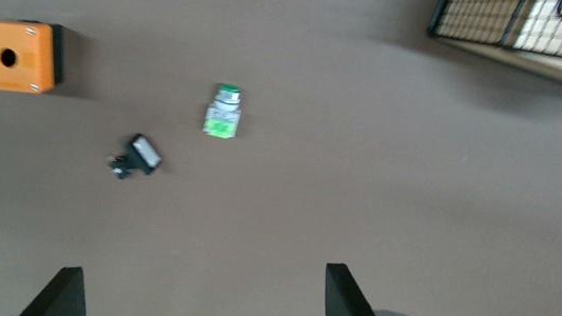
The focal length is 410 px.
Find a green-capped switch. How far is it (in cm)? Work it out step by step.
Position in the image: (224, 113)
Edges: (218, 136), (230, 86)
Size in the image = sqrt((230 - 218)^2 + (136 - 86)^2) = 51 px
Actual size: about 6.4 cm
Depth = focal length * actual size / size in the image = 410 * 6.4 / 51 = 51.5 cm
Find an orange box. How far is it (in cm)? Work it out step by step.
Position in the image: (17, 52)
Edges: (16, 90), (18, 21)
Size in the image = sqrt((18 - 16)^2 + (90 - 21)^2) = 69 px
Actual size: about 7.9 cm
Depth = focal length * actual size / size in the image = 410 * 7.9 / 69 = 46.9 cm
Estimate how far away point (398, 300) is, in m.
0.603
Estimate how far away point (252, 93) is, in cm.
52.5
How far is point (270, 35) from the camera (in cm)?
50.3
